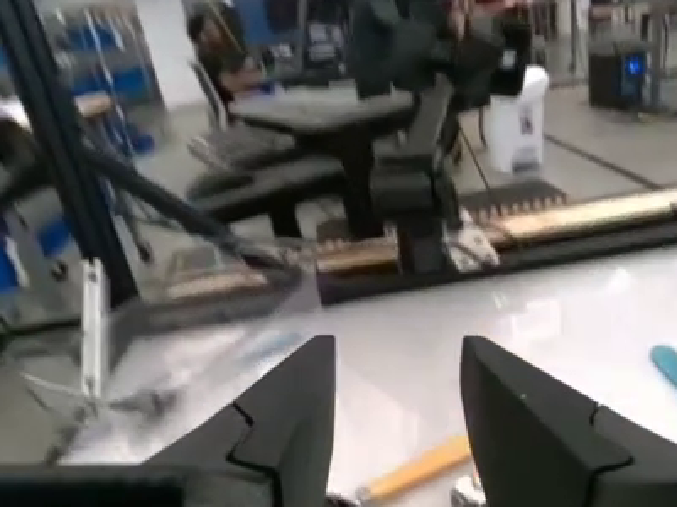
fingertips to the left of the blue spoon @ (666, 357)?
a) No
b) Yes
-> b
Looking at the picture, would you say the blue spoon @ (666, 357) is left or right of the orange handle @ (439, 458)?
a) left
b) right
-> b
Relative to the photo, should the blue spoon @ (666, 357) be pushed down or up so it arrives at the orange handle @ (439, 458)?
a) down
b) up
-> a
